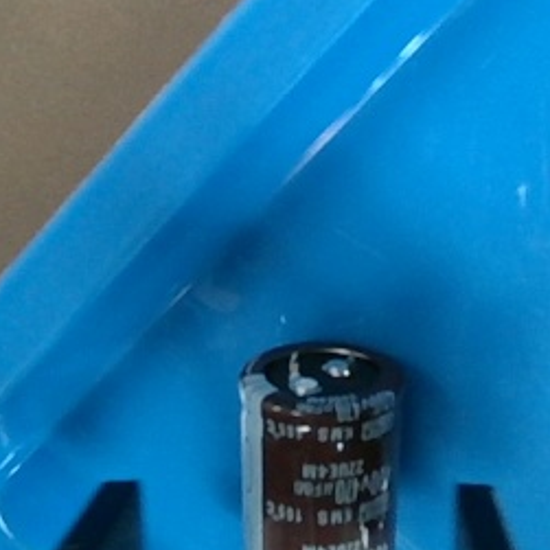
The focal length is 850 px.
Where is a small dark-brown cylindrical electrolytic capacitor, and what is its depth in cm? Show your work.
Location: (321, 483)
Edges: (242, 488), (393, 488)
Size in pixels = 393 - 242 = 151 px
True size ~ 2.7 cm
Depth = focal length * true size / size in pixels = 850 * 2.7 / 151 = 15.2 cm
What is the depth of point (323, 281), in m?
0.163
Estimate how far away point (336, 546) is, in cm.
14.7
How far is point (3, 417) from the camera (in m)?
0.155
